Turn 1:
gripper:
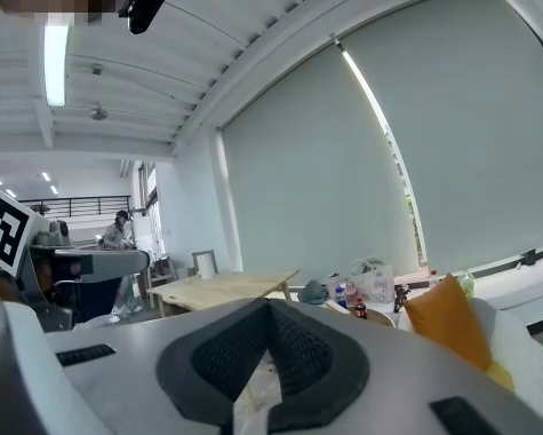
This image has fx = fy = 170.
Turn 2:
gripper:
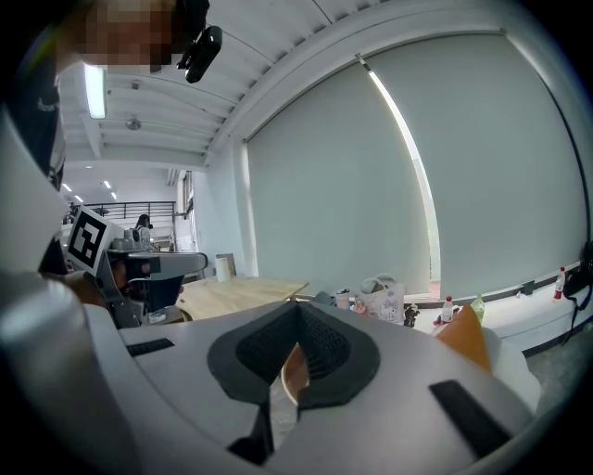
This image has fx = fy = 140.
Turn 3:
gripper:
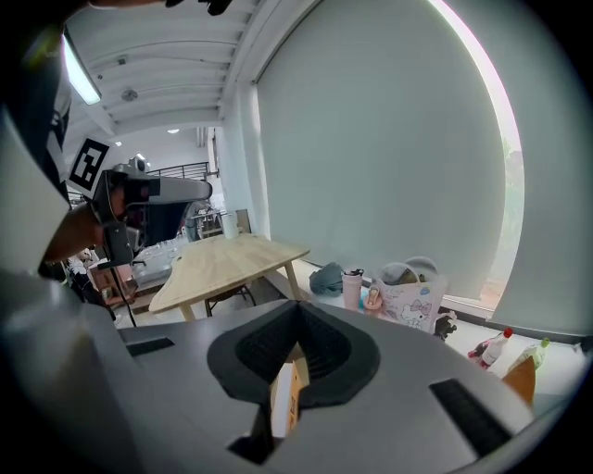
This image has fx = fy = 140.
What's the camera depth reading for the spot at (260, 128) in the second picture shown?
1.61 meters.
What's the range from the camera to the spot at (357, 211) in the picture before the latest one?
1.02 meters.
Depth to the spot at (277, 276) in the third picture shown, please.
1.33 meters.
